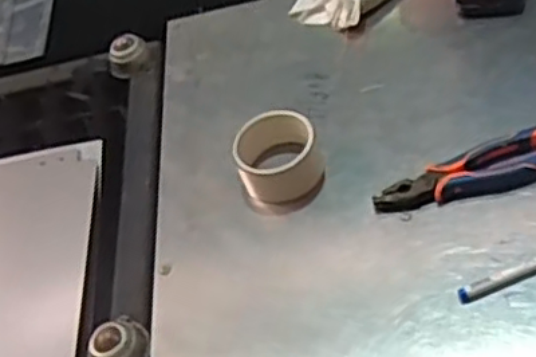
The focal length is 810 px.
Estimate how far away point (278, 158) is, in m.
0.827
